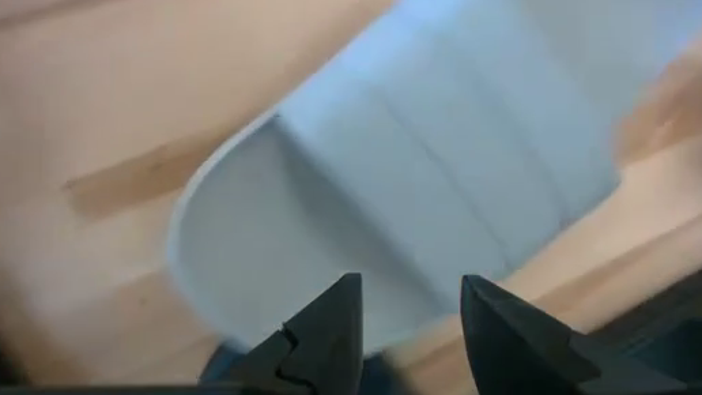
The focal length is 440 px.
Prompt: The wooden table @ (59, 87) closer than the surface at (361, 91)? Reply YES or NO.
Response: NO.

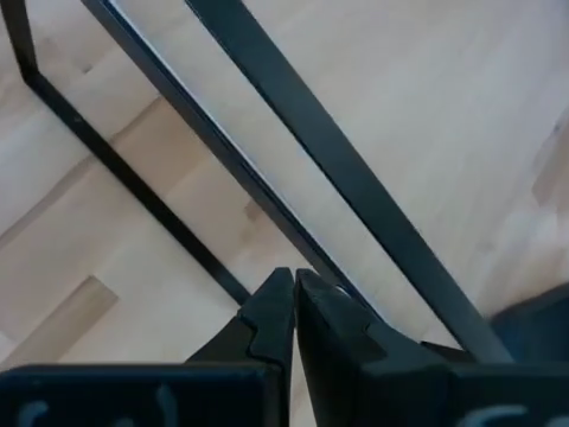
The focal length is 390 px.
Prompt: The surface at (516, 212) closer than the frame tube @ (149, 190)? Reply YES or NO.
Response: NO.

